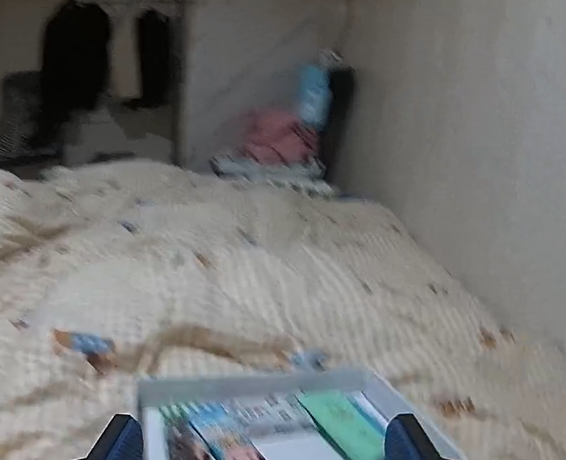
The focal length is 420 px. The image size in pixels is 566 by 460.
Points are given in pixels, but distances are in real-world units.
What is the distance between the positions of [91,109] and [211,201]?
1.91 metres

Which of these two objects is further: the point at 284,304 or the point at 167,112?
the point at 167,112

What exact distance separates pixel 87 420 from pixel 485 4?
3.967 ft

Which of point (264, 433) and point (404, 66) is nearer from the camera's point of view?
point (264, 433)

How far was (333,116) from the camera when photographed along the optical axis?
1740 mm

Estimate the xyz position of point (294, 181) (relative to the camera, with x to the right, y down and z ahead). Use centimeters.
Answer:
(3.9, -16.9, 143.0)

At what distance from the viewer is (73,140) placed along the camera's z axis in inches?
96.30

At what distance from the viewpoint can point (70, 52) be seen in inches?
77.48

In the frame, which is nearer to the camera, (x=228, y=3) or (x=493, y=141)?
(x=493, y=141)

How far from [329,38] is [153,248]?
5.520 feet

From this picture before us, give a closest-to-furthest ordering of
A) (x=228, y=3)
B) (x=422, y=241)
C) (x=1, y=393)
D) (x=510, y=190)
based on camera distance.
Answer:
(x=1, y=393)
(x=510, y=190)
(x=422, y=241)
(x=228, y=3)

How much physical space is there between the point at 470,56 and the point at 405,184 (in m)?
0.48

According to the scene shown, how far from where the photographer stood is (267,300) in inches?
20.85

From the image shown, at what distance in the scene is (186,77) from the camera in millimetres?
2066

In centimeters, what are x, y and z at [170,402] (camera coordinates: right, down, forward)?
(-11.4, 17.1, 38.0)

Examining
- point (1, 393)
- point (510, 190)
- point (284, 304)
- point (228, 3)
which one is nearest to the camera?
point (1, 393)

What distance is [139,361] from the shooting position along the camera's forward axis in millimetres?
420

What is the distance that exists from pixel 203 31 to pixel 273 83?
467 millimetres

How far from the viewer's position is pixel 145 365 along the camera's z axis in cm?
42.0

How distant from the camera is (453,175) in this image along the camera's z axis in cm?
106.0

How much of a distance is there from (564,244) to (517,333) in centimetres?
21.6

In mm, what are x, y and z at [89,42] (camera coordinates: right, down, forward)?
(-1043, -1113, 1993)

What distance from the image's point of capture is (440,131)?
44.20 inches
